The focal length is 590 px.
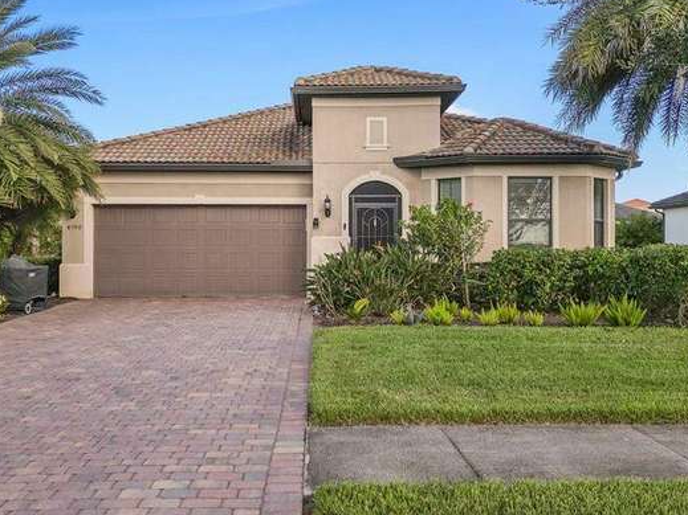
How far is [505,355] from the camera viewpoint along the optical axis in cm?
792

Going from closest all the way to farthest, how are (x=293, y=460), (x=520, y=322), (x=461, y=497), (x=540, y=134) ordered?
1. (x=461, y=497)
2. (x=293, y=460)
3. (x=520, y=322)
4. (x=540, y=134)

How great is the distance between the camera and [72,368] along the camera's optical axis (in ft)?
25.3

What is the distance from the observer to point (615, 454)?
4698 mm

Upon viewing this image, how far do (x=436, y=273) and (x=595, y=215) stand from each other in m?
5.21

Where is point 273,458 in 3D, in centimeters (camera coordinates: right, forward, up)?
(-54, 464, -155)

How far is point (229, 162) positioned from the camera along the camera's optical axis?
612 inches

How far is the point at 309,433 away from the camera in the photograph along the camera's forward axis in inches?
208

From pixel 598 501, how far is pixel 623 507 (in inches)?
5.6

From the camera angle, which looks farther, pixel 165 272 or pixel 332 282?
pixel 165 272

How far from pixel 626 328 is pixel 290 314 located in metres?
6.27

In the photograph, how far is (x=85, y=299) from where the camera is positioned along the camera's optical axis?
15347mm

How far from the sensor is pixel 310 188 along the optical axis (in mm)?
15843

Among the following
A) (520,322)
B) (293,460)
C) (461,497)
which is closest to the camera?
(461,497)

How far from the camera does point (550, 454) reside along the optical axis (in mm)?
4698

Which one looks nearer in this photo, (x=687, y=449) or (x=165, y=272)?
(x=687, y=449)

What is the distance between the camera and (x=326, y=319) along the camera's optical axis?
11470mm

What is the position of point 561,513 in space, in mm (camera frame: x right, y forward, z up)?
(1281, 3591, -1505)

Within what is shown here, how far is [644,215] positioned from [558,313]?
81.5 ft

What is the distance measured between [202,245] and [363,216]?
441cm

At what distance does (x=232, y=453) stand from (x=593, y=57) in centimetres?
1151

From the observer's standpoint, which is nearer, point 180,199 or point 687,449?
point 687,449

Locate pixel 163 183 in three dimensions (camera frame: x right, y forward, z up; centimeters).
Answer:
(-481, 1571, 199)
